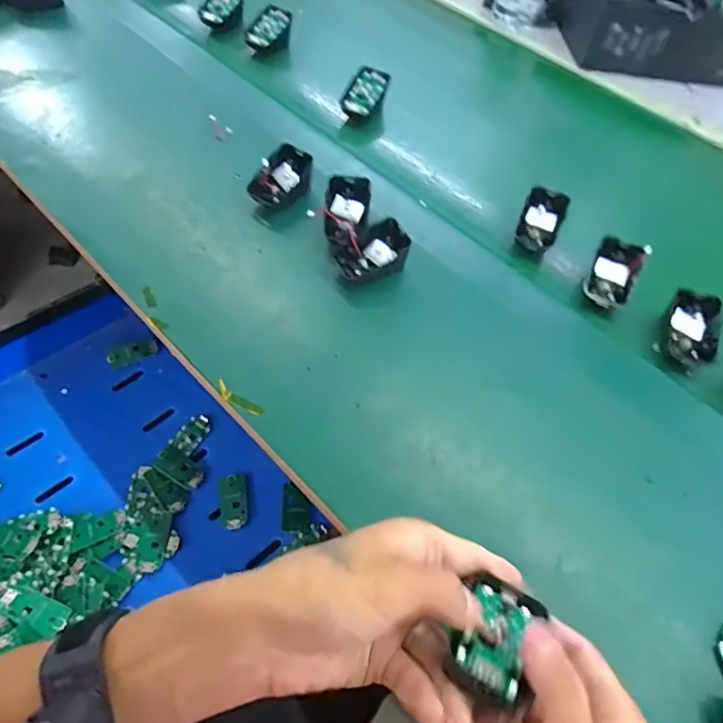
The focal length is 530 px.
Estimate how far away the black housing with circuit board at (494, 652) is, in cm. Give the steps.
Endpoints: (507, 583), (481, 706)
Actual size ≈ 6.1 cm
Size in pixels = √((507 − 481)² + (706 − 583)²) = 126 px
Depth = focal length × actual size / size in pixels = 530 × 6.1 / 126 = 25.7 cm
